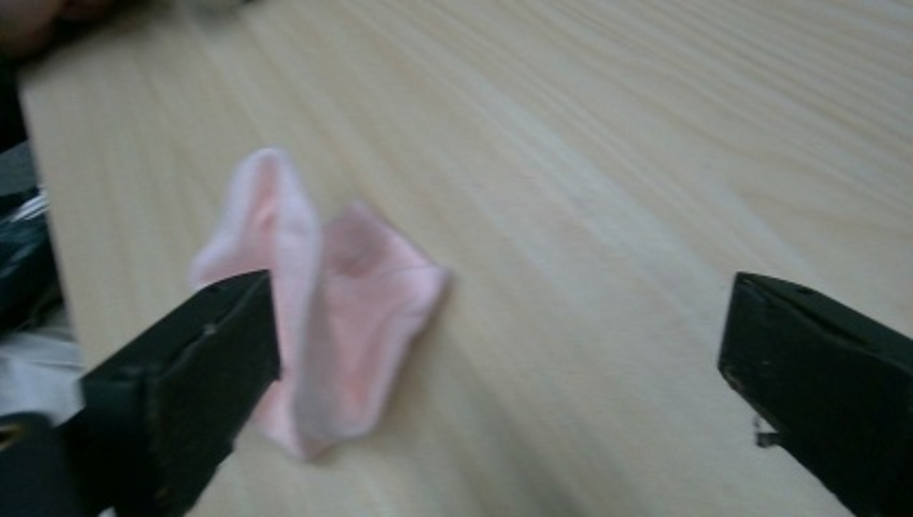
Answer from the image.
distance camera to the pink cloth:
17.2 cm.
